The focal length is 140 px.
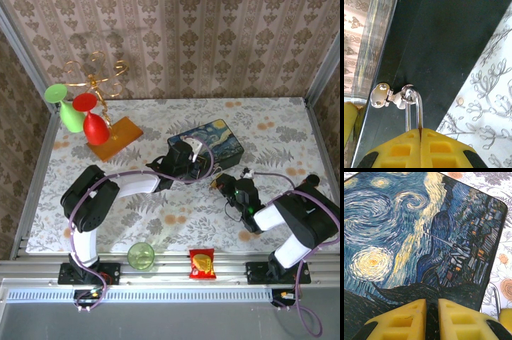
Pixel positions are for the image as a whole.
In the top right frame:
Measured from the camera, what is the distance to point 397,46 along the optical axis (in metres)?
0.091

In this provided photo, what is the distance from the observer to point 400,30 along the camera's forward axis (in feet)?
0.284

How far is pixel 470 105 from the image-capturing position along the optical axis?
0.128 meters

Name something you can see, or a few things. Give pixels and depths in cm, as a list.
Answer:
- padlock (420,111): 9.4 cm
- clasp (381,98): 10.2 cm

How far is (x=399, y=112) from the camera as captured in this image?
0.397ft

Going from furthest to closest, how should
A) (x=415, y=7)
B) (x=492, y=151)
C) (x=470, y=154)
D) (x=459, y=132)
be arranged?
(x=459, y=132) → (x=492, y=151) → (x=415, y=7) → (x=470, y=154)

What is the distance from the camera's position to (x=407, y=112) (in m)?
0.109

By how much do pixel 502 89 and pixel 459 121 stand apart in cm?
5.0

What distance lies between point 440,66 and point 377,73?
51 mm

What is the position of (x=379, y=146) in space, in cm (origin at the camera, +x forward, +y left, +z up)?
(6.8, 2.5, -3.2)

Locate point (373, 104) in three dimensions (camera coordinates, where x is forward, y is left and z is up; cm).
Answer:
(10.1, 4.2, -1.5)

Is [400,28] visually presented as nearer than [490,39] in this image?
Yes

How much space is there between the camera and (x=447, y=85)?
129 millimetres

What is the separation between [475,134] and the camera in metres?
0.119

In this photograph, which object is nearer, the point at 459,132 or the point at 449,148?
the point at 449,148

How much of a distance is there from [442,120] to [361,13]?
46.7 cm

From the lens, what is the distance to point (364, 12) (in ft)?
1.451

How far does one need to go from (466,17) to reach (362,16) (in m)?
0.470
